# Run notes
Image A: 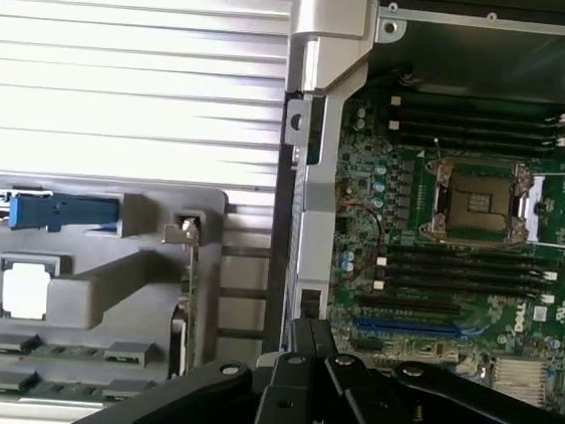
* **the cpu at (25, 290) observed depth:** 34.2 centimeters
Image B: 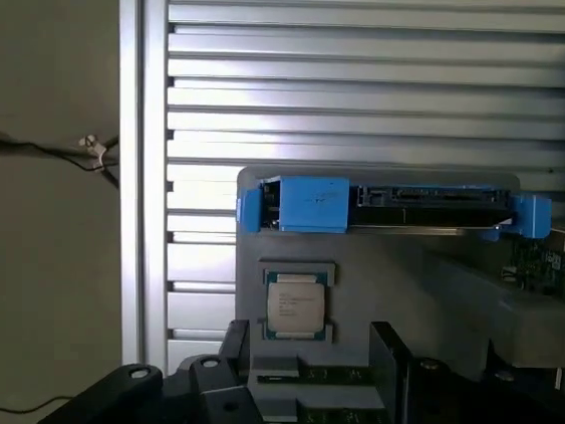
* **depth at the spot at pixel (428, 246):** 29.8 centimeters
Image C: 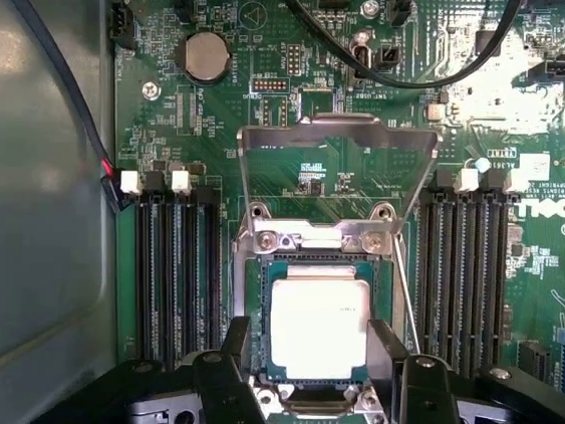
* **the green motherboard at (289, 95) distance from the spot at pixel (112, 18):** 8.0 centimeters
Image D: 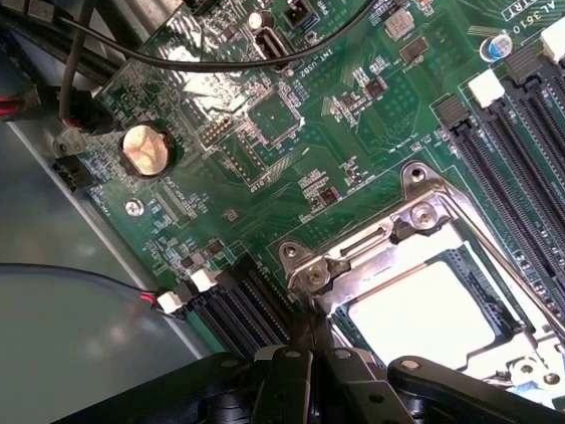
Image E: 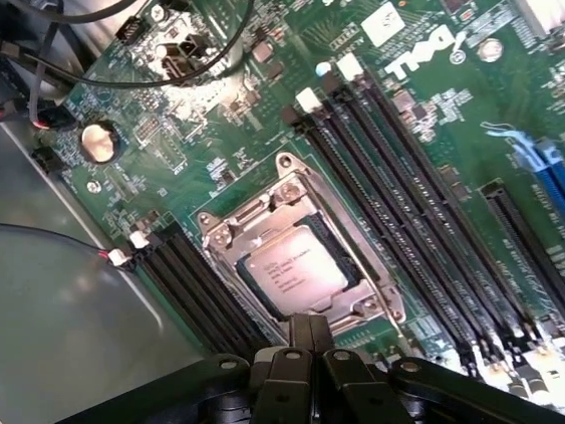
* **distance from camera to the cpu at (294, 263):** 19.8 centimeters
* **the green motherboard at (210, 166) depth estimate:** 20.2 centimeters
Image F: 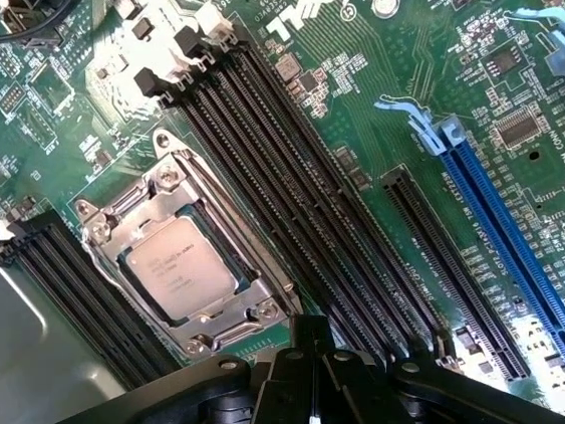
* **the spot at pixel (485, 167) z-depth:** 13.2 centimeters
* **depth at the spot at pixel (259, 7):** 13.3 centimeters
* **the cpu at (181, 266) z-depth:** 16.9 centimeters
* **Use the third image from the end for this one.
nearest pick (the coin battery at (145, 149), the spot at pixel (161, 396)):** the spot at pixel (161, 396)
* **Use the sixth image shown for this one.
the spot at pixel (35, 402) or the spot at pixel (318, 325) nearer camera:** the spot at pixel (318, 325)
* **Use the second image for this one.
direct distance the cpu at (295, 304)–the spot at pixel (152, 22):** 23.2 centimeters
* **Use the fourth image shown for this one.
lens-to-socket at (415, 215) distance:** 13.7 centimeters
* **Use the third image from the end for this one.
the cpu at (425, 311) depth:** 14.6 centimeters
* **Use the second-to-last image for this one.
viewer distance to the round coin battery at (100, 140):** 20.9 centimeters
